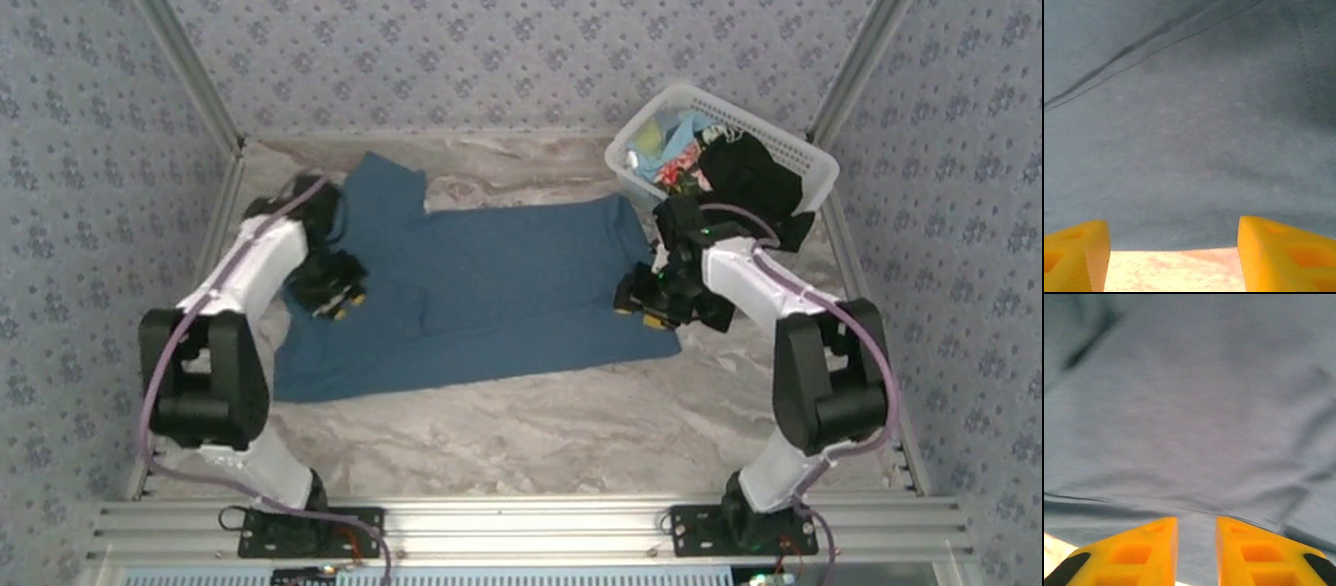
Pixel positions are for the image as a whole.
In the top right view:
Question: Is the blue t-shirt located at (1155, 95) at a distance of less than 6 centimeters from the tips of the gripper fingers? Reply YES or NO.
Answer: NO

